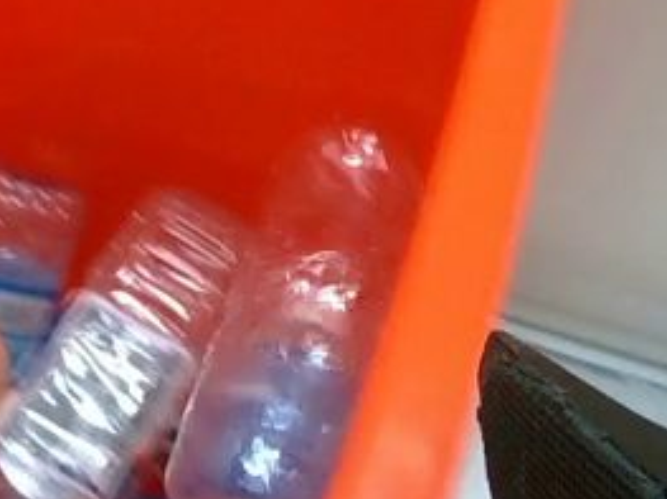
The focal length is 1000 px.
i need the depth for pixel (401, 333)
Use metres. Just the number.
0.182
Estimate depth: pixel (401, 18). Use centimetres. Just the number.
34.3
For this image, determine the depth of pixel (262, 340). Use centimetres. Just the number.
37.2
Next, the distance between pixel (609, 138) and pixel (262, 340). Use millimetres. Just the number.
233
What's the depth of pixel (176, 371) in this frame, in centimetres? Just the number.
40.3
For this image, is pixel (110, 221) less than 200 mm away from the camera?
No.
